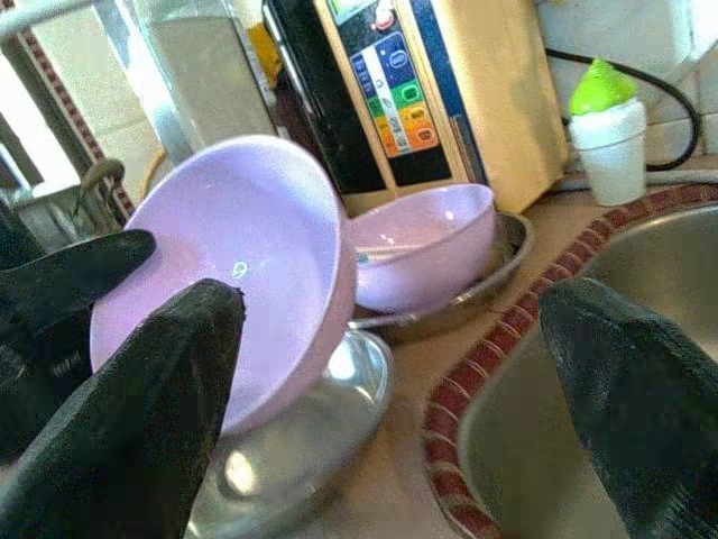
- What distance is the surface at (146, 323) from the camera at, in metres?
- 0.072 m.
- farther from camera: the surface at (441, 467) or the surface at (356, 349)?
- The surface at (356, 349).
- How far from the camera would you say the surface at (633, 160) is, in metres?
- 0.358 m.
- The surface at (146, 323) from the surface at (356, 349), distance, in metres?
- 0.210 m.
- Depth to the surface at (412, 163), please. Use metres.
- 0.430 m.
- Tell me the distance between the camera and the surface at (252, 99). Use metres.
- 0.452 m.
